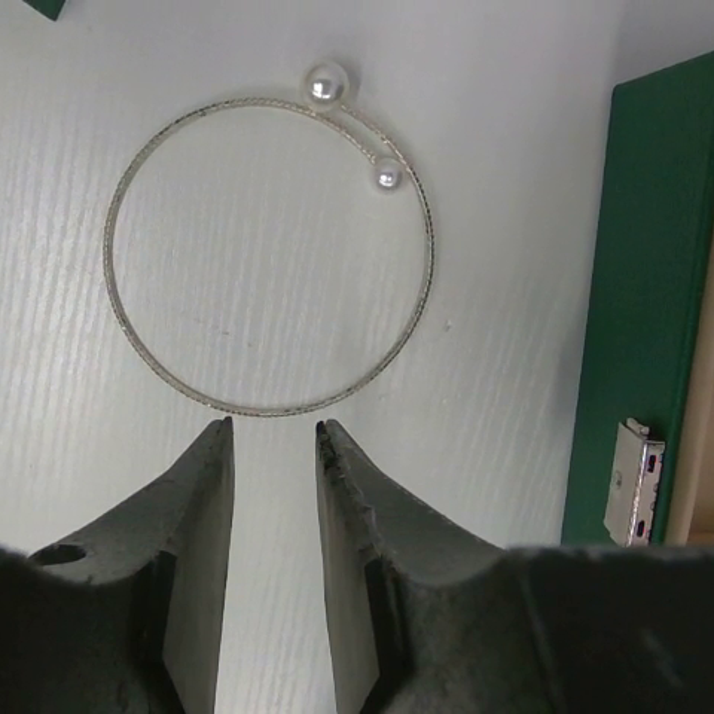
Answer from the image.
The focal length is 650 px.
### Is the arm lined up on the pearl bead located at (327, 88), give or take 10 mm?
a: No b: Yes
a

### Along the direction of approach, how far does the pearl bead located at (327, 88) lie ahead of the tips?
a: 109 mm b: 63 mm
a

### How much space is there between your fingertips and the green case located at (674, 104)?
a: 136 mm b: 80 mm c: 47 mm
a

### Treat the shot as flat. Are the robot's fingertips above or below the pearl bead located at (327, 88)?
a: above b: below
b

